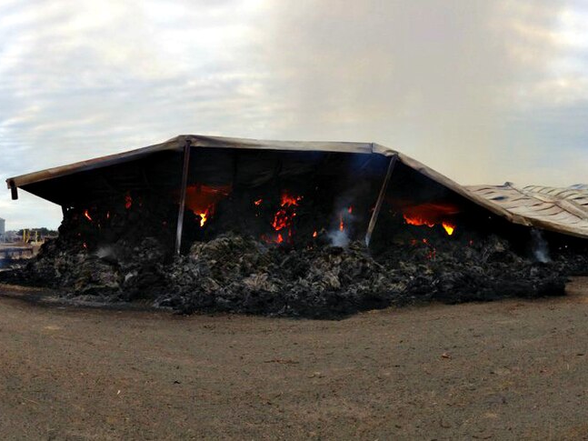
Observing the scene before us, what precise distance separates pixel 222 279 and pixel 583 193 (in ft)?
56.7

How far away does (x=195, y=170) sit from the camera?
13.0 m

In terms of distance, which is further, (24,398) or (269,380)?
(269,380)

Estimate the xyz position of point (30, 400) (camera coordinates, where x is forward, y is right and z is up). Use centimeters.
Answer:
(496, -234, -160)

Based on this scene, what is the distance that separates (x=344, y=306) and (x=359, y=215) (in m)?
4.04

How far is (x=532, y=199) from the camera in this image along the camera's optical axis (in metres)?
20.3

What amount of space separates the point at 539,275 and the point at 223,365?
9.46 m

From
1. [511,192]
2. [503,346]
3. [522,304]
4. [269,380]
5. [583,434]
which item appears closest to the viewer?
[583,434]

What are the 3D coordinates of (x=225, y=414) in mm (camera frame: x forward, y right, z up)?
(4919, -596, -1692)

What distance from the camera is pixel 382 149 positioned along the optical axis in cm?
1226

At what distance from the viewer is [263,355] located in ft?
23.0

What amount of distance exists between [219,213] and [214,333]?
542 centimetres

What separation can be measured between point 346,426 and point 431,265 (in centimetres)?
896

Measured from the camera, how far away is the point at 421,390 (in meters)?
5.51

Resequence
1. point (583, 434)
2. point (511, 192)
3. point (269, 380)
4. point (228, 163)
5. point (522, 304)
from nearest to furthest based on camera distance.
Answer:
1. point (583, 434)
2. point (269, 380)
3. point (522, 304)
4. point (228, 163)
5. point (511, 192)

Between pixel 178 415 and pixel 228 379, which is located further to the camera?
pixel 228 379

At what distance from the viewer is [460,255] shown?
1410 cm

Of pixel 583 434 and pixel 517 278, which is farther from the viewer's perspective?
pixel 517 278

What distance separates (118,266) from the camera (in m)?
12.8

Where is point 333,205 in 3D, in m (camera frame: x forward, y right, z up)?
(13.65, 0.96, 0.37)

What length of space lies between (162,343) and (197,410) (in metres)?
2.67

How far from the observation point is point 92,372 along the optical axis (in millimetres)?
5903

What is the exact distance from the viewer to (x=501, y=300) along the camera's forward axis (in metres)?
10.6
